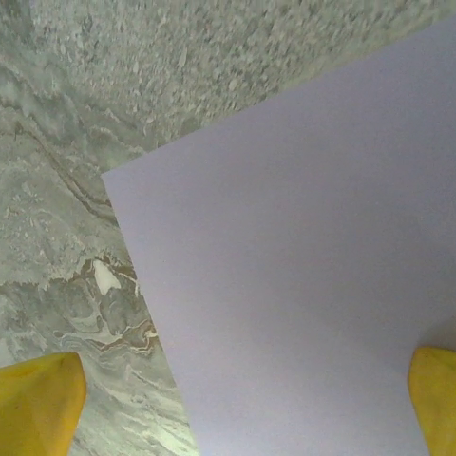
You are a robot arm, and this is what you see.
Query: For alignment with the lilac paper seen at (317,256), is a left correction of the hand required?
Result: No.
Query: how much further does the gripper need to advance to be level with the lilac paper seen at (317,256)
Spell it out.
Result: Two centimetres.
